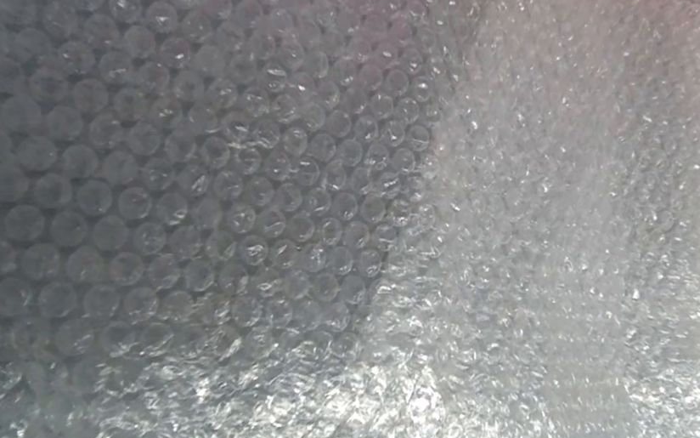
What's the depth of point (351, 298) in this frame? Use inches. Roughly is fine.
8 in.
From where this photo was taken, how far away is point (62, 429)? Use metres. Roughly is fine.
0.17 m.
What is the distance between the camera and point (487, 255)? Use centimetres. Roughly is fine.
23 cm.
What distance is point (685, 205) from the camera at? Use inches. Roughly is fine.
11 in.
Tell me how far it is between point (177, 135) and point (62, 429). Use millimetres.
84 mm.
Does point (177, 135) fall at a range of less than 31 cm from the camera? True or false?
True.
